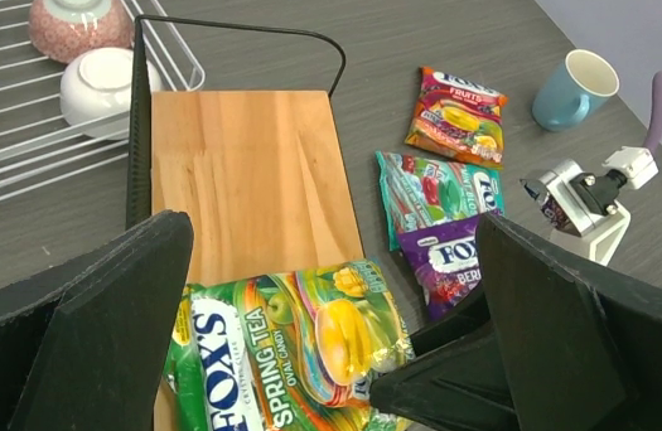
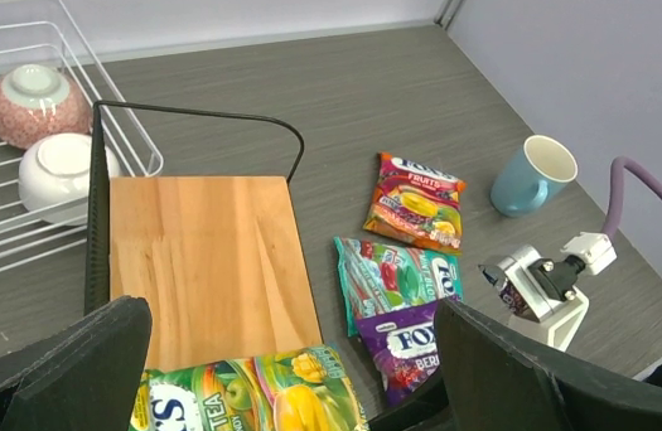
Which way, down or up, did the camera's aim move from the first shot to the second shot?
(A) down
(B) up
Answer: (B) up
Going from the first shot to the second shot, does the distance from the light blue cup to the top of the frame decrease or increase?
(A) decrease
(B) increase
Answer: (B) increase
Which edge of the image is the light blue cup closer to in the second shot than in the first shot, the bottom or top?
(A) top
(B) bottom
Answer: (B) bottom
